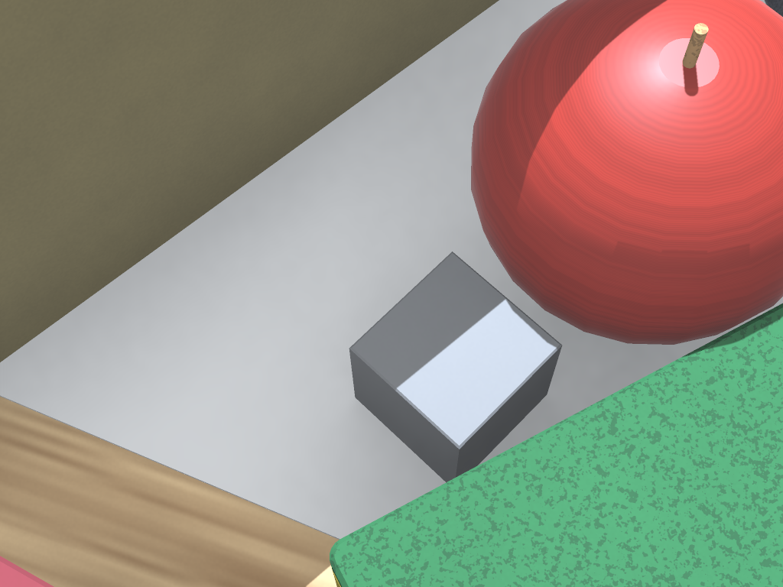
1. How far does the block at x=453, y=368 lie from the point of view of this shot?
241mm.
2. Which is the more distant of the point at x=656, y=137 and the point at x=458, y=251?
The point at x=458, y=251.
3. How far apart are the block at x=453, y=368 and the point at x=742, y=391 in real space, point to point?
56mm.
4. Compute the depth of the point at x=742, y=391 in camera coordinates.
231mm.
